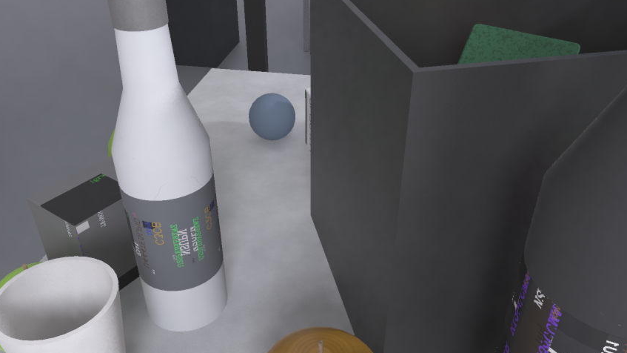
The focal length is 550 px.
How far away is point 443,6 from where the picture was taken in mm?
426

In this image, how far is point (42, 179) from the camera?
7.347 ft

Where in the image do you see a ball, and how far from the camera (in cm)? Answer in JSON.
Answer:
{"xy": [272, 116], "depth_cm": 59.7}

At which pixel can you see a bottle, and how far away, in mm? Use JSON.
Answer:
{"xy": [164, 171], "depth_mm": 322}

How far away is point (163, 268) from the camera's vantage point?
361mm

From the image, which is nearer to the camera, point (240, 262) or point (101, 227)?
point (101, 227)

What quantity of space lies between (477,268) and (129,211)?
8.37 inches

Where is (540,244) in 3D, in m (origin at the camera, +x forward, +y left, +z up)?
(0.216, -0.090, -0.027)

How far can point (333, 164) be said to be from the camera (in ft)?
1.291

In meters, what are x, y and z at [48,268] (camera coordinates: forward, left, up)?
(0.319, 0.154, -0.054)

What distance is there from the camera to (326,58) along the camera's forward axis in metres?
0.376

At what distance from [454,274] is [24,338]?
9.72 inches

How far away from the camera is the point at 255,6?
1.729 metres

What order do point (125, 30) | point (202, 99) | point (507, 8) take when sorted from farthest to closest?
point (202, 99) → point (507, 8) → point (125, 30)

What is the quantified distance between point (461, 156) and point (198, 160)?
0.522 feet

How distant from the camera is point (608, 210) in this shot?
186 mm

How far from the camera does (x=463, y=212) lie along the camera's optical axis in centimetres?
27.7

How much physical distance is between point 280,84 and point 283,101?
0.543 feet

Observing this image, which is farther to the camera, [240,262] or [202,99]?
[202,99]
